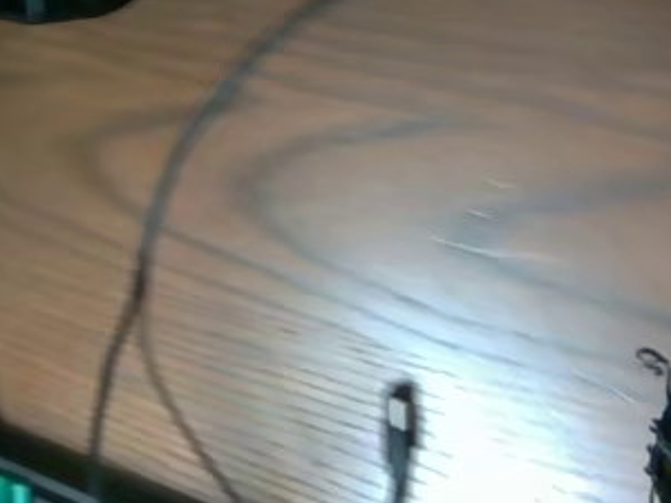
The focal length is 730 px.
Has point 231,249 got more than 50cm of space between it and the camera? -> nope
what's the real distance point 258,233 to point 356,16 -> 10.4cm
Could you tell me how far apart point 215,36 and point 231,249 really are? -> 9.7cm
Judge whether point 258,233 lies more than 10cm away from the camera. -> yep
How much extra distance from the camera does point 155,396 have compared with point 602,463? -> 7.2cm
